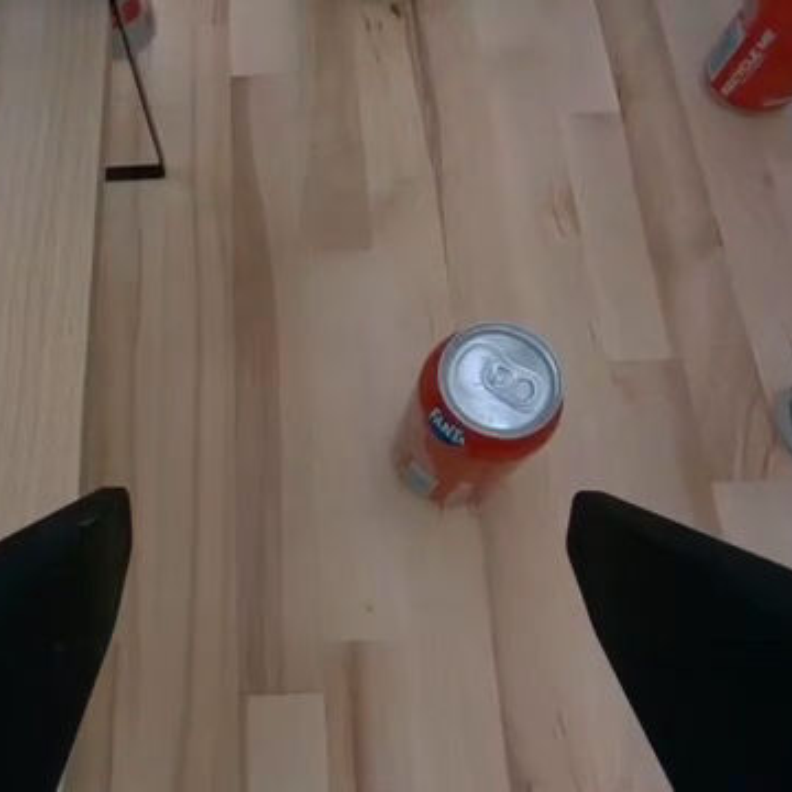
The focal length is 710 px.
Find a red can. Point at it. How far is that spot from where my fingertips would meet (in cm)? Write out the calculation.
Where the fingertips would meet: at (359, 528), depth ≈ 11.0 cm
Red can: at (480, 419), depth ≈ 30.6 cm
Forward = object depth - fingertip depth = 30.6 - 11.0 = 19.6 cm
Right of the fingertips ≈ 7.1 cm
Down from the fingertips ≈ -1.2 cm
Straight-line distance = sqrt(forward^2 + right^2 + down^2) = sqrt(19.6^2 + 7.1^2 + (-1.2)^2) = 20.9 cm
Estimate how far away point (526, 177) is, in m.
0.489
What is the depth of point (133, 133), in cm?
50.5
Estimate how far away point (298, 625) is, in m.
0.393
